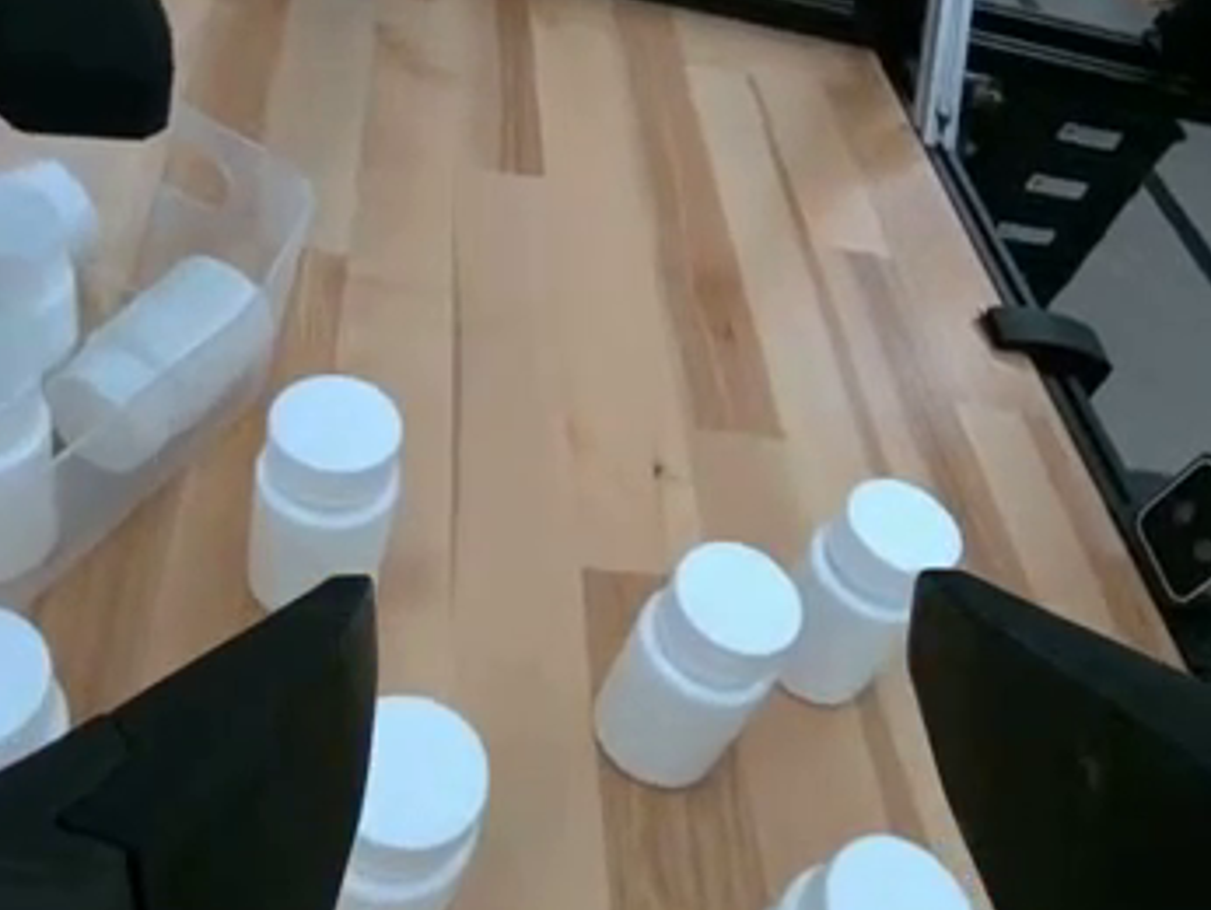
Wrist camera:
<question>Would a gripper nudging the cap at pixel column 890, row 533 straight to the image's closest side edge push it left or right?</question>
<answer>right</answer>
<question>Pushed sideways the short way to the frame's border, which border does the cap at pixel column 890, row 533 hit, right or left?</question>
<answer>right</answer>
